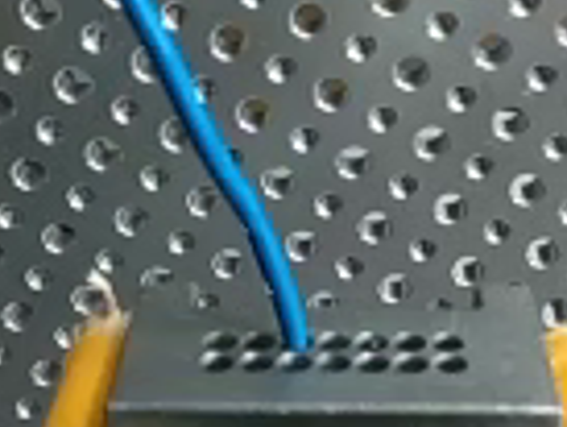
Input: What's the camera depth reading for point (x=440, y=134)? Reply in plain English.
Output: About 314 mm from the camera.
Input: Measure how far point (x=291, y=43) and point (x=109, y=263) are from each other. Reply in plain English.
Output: Estimated: 81 mm.
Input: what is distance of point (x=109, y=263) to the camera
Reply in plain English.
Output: Looks like 334 mm.
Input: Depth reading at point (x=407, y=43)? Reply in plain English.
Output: The camera is 296 mm from point (x=407, y=43).
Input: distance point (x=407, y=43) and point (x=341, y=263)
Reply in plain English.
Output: I get 65 mm.
